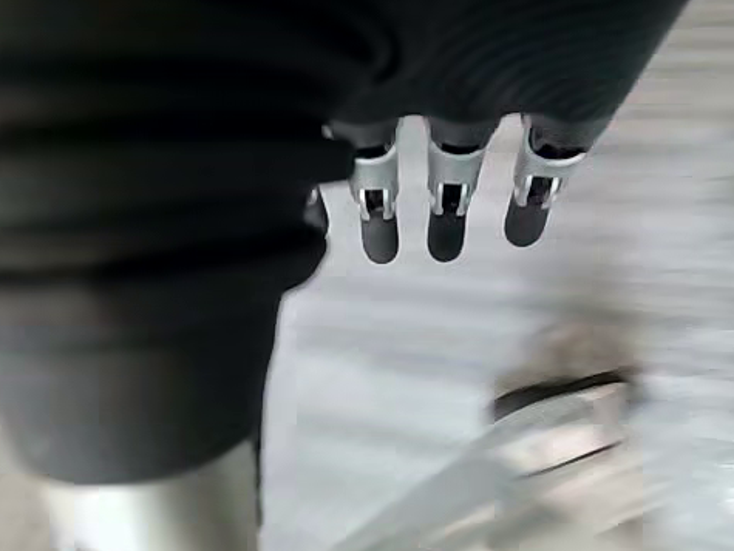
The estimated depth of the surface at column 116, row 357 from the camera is 5.6 cm.
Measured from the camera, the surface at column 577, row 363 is 53.7 cm away.
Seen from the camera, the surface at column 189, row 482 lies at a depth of 6.6 cm.
